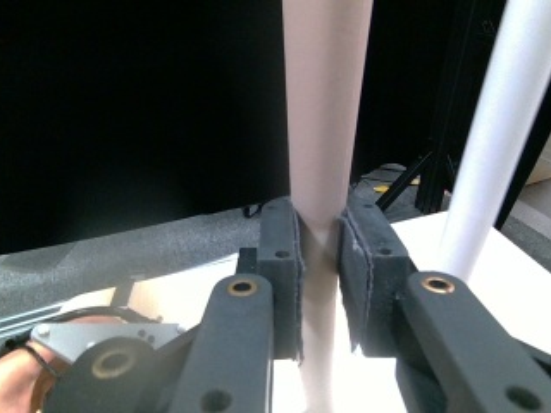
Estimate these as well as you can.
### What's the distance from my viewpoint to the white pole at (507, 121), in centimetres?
About 13 cm

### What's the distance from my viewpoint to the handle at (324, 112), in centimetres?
About 8 cm

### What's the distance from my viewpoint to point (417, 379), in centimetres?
About 7 cm

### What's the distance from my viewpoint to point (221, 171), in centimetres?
About 120 cm

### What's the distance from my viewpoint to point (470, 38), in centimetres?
About 112 cm

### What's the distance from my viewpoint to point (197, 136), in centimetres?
About 111 cm

